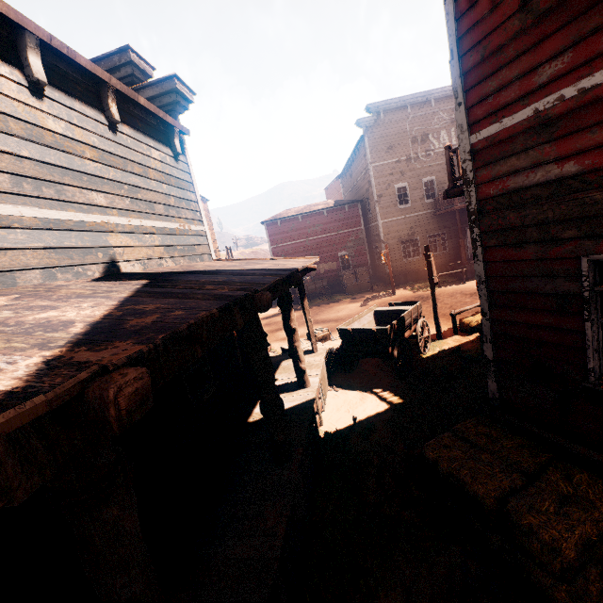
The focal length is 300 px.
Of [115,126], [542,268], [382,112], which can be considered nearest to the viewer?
[542,268]

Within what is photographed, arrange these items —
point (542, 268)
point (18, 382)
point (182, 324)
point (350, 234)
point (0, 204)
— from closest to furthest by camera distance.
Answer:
point (18, 382) → point (182, 324) → point (0, 204) → point (542, 268) → point (350, 234)

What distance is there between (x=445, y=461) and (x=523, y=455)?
36.2 inches

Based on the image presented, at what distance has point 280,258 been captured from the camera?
27.2ft

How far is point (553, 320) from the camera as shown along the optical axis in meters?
3.71

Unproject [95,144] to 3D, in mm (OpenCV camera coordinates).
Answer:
(-2950, -2248, 4320)

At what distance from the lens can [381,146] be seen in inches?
842

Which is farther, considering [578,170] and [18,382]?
[578,170]

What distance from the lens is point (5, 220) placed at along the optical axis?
9.86 feet

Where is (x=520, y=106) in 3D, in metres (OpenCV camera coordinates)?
(2.52, -2.23, 3.46)

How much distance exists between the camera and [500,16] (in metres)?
3.41

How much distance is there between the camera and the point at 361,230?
2514cm

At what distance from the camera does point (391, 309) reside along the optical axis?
10.3m

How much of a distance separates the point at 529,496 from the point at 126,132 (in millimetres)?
7548

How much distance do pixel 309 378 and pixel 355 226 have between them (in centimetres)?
1993

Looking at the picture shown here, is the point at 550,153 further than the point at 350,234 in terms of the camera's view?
No

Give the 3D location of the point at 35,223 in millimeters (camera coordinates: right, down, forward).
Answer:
(-2900, -847, 3285)

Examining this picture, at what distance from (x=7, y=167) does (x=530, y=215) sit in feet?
19.1

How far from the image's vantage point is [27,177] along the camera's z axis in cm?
331

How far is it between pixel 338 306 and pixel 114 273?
55.5 ft

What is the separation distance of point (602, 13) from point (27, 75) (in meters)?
5.91

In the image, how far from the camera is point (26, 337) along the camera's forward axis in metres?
1.52
